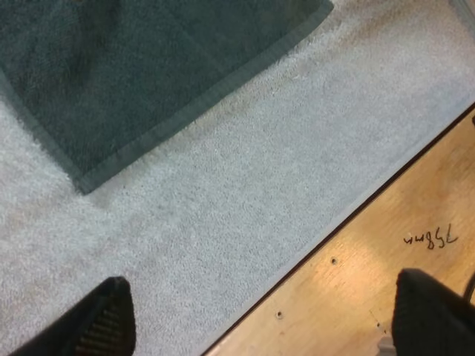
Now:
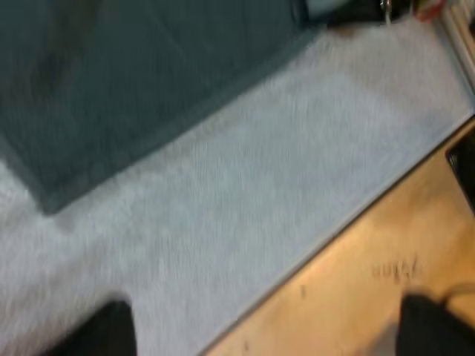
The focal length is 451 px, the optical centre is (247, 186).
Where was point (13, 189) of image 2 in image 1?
[55, 172]
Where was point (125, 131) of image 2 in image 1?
[150, 116]
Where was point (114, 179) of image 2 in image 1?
[144, 159]
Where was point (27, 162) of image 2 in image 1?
[65, 148]
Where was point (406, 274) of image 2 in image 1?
[440, 239]
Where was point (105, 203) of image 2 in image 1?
[137, 181]
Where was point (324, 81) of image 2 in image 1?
[338, 57]
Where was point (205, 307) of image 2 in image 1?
[238, 273]
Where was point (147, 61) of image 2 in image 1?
[165, 51]
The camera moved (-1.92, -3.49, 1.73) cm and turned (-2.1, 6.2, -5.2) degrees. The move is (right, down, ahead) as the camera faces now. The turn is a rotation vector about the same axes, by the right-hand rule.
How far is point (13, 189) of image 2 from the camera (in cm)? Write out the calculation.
Same point in image 1: (55, 172)
Lens distortion: small
Without the rotation = (55, 172) rotated by (2.1, -6.2, 5.2) degrees = (-3, 134)
Parallax in y = 134 - 189 = -55 px
Pixels from centre = 134 - 186 = -52 px
Depth = (focal length × move down - pixels from centre × move ahead) / parallax = (451 × (-3.49) - (-52) × 1.73) / (-55) = (-1573.99 - (-89.96)) / (-55) = -1484.03 / (-55) = 27.0 cm
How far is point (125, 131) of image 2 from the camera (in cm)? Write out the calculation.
Same point in image 1: (150, 116)
Lens distortion: small
Without the rotation = (150, 116) rotated by (2.1, -6.2, 5.2) degrees = (105, 86)
Parallax in y = 86 - 131 = -45 px
Pixels from centre = 86 - 186 = -100 px
Depth = (focal length × move down - pixels from centre × move ahead) / parallax = (451 × (-3.49) - (-100) × 1.73) / (-45) = (-1573.99 - (-173)) / (-45) = -1400.99 / (-45) = 31.1 cm
